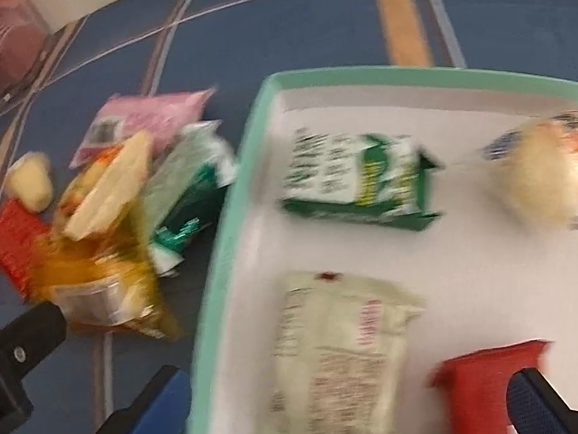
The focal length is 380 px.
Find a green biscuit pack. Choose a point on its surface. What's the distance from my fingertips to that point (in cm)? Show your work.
Where the fingertips would meet: at (348, 361), depth: about 12.9 cm
Green biscuit pack: at (358, 184), depth: about 17.2 cm
Forward = object depth - fingertip depth = 17.2 - 12.9 = 4.3 cm
Right of the fingertips: about 0.5 cm
Down from the fingertips: about -6.9 cm
Total distance = sqrt(forward^2 + right^2 + down^2) = sqrt(4.3^2 + 0.5^2 + (-6.9)^2) = 8.1 cm
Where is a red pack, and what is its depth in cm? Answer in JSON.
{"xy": [480, 426], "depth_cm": 12.9}
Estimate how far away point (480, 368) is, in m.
0.14
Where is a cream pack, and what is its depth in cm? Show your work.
Location: (338, 377)
Edges: (273, 362), (400, 382)
Span in pixels = sqrt((400 - 273)^2 + (382 - 362)^2) = 129 px
Physical span: about 5.4 cm
Depth = focal length * physical span / span in pixels = 380 * 5.4 / 129 = 15.9 cm
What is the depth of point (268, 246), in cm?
19.6
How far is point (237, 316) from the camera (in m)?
0.18
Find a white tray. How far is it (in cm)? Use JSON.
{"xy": [227, 253], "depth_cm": 17.3}
